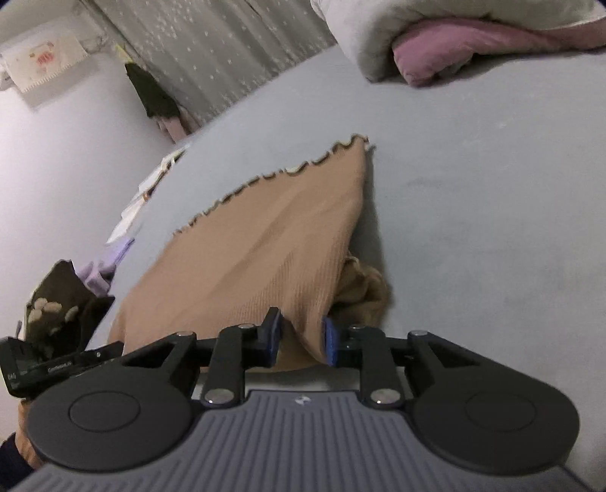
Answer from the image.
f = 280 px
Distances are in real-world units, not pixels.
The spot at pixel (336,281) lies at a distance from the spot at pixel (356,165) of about 0.155 m.
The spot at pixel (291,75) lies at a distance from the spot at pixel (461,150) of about 1.062 m.
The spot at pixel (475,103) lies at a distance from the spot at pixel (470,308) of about 0.238 m.
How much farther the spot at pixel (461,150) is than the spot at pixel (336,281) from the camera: 0.071 m.
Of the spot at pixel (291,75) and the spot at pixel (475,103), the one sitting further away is the spot at pixel (291,75).
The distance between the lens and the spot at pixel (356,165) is 0.259 m.
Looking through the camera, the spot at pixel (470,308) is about 0.133 m away.
